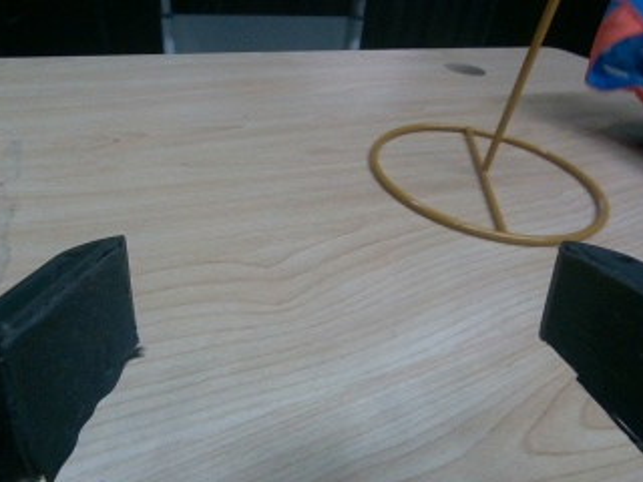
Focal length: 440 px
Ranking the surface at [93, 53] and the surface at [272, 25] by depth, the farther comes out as the surface at [272, 25].
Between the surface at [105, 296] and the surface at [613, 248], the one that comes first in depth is the surface at [105, 296].
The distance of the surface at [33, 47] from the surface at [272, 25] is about 36 inches.
